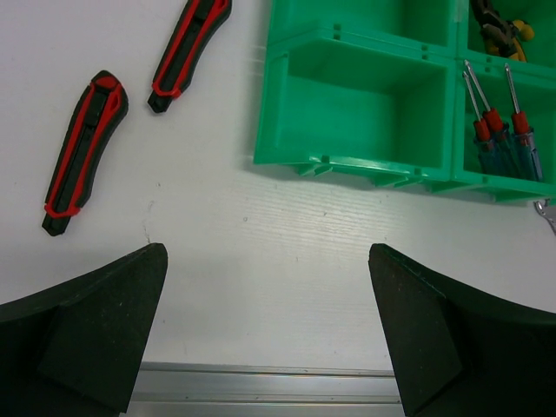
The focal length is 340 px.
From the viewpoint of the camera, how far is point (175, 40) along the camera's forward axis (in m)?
0.33

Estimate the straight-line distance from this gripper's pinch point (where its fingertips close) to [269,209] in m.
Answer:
0.20

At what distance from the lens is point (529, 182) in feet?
1.08

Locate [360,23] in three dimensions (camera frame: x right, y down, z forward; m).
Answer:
(0.093, -0.220, 0.389)

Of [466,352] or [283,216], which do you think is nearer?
[466,352]

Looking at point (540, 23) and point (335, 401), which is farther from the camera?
point (540, 23)

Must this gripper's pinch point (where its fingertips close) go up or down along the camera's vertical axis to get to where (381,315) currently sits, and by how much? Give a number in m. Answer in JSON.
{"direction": "down", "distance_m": 0.024}

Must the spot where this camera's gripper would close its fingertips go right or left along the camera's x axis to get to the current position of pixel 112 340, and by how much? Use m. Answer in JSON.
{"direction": "left", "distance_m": 0.045}

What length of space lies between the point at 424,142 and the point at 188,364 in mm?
320

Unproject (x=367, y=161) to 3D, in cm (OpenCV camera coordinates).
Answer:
(7.6, -4.5, 29.3)

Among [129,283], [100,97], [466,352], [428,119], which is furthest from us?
[428,119]

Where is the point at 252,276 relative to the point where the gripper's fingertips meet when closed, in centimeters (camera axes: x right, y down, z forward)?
(-2.2, 4.8, 19.5)

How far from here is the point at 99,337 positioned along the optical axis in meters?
0.10

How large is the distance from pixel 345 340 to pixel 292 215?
0.477 ft

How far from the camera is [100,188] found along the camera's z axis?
1.053ft

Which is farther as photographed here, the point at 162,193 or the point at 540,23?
the point at 540,23

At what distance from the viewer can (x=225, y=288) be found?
0.34 meters

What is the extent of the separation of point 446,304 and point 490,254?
0.39 metres

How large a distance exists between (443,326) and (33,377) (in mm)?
93

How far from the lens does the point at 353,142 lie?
0.38 meters

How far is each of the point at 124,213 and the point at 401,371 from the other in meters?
0.29

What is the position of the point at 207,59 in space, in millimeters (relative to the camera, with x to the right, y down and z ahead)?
(-76, -160, 351)

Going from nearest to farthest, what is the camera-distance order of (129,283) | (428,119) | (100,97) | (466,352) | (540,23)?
(466,352), (129,283), (100,97), (428,119), (540,23)

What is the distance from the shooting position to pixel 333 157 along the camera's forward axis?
28.8 cm

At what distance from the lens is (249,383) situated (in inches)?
13.25

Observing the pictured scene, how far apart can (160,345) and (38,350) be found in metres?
0.28

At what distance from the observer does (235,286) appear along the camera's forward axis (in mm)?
340
